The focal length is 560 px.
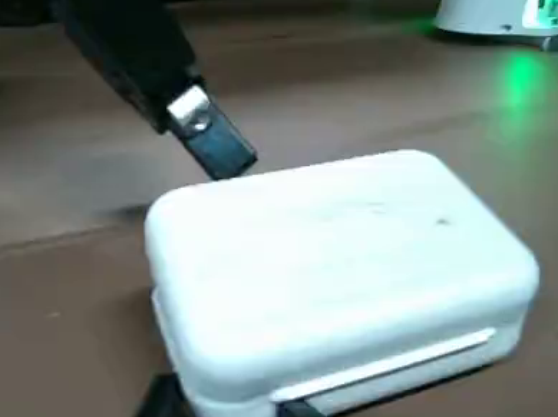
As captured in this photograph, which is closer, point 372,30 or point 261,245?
point 261,245

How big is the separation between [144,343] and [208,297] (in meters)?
0.060

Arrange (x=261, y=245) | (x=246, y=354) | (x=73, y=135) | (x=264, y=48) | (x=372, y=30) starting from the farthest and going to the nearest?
(x=372, y=30) → (x=264, y=48) → (x=73, y=135) → (x=261, y=245) → (x=246, y=354)

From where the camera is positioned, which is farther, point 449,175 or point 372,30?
point 372,30

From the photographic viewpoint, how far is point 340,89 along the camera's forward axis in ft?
1.620

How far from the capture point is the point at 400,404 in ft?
0.540

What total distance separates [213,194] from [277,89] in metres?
0.342

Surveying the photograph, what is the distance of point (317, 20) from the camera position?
853 mm

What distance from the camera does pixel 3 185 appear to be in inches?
12.76

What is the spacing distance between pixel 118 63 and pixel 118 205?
0.380ft

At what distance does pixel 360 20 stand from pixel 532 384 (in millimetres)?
746

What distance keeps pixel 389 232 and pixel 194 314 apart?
62 mm

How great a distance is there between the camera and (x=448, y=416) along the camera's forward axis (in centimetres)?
16.0

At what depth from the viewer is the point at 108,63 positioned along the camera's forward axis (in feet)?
0.651

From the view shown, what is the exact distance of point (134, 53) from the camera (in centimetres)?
19.5

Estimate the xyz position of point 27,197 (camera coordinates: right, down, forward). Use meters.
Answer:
(-0.141, -0.006, 0.308)

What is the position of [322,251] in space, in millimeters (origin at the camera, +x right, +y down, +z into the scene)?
(12, 12, 159)

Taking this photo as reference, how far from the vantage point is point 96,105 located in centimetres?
47.2

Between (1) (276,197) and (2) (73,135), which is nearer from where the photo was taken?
(1) (276,197)

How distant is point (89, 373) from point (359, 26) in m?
0.712

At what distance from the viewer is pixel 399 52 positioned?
62.4 cm

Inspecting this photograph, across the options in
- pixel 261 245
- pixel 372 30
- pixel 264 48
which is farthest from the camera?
pixel 372 30

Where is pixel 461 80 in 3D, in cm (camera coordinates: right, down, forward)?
(16.3, -11.4, 50.5)
